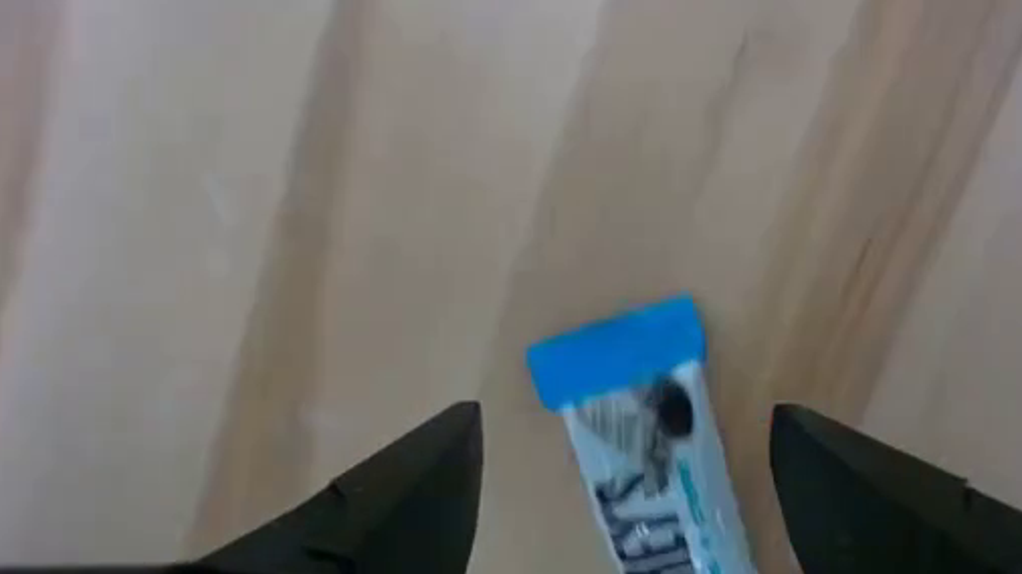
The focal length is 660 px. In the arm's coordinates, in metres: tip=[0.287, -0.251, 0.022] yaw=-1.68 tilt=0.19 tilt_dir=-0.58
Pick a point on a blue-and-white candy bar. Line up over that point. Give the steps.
Blue-and-white candy bar: pixel (649, 484)
Where the gripper would land: (616, 405)
Offset right in the picture ≈ 0.006 m
Offset up in the picture ≈ -0.015 m
Picture right, in the arm's axes = (cos(yaw), sin(yaw)) = (cos(-1.68), sin(-1.68)) = (-0.109, -0.994)
Picture up, in the arm's axes = (-sin(yaw), cos(yaw)) = (0.994, -0.109)
Move = offset right × picture right + offset up × picture up = 0.006 × (-0.109, -0.994) + (-0.015) × (0.994, -0.109) = (-0.016, -0.004) m
Target = tip + move = (0.287, -0.251) + (-0.016, -0.004) = (0.271, -0.255) m
Length of the move = √((-0.016)² + (-0.004)²) = 0.016 m
Lined up to begin with (within 0.02 m)? 0.016 < 0.02, so yes
